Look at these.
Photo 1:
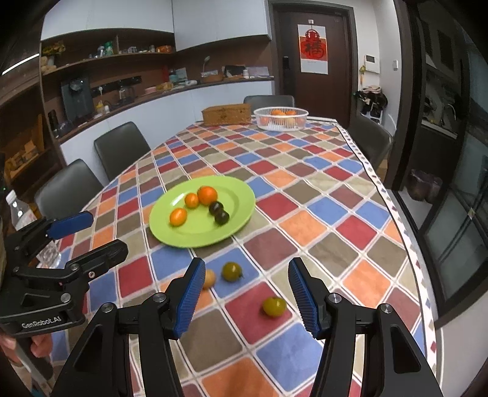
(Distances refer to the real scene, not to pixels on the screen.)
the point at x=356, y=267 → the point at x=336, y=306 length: 224 mm.
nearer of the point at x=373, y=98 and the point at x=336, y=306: The point at x=336, y=306.
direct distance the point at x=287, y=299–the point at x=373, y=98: 2086 mm.
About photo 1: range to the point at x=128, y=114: 1023 mm.
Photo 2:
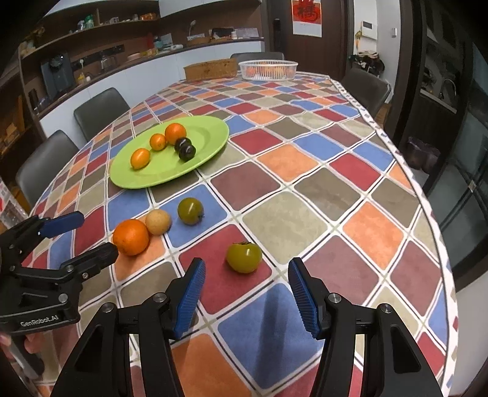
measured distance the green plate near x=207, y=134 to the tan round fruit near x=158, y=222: 195 mm.
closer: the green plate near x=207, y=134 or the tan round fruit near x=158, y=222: The tan round fruit.
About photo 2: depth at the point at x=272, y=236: 180 mm.
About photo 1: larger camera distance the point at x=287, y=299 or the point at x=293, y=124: The point at x=293, y=124.
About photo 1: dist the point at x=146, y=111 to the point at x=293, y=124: 1177 mm.
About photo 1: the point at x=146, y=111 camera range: 1192 mm.
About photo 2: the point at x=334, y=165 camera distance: 245 mm.
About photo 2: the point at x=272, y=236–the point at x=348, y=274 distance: 83 mm.
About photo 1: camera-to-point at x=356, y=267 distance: 247 mm.
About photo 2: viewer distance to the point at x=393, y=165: 242 mm.
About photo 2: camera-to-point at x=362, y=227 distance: 177 mm.
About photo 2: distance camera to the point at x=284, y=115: 367 mm.
